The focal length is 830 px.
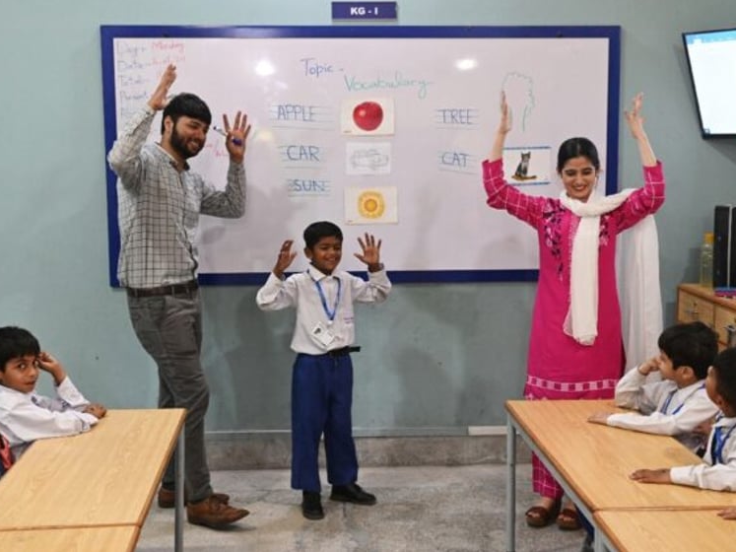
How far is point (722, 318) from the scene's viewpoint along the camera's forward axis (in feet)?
11.4

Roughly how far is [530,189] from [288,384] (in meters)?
1.48

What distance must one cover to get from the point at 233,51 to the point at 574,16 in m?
1.59

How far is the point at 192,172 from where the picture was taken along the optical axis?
356 cm

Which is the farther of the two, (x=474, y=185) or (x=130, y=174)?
(x=474, y=185)

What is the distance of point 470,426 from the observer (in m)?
4.07

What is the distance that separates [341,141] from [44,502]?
7.52 feet

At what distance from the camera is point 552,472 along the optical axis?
7.75ft

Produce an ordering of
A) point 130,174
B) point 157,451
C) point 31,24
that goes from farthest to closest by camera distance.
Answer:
point 31,24, point 130,174, point 157,451

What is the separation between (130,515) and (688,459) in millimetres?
1481

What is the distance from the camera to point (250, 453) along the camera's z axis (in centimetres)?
402

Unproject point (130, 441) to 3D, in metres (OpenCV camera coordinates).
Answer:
(-0.70, 0.49, 2.45)

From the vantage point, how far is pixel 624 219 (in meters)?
3.29

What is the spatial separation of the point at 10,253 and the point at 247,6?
1.58 metres

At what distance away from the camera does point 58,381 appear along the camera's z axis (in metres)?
2.72

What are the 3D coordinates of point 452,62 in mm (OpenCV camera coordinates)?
(393, -989, 3848)

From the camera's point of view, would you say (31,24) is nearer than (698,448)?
No

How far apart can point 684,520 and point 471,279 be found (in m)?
2.16

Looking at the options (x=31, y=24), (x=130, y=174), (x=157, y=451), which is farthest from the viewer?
(x=31, y=24)

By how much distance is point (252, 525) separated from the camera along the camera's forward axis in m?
3.42

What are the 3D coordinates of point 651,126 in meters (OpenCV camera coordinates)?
(1.35, -0.71, 3.95)

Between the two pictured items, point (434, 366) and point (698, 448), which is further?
point (434, 366)

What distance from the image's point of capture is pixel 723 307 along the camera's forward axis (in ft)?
11.4
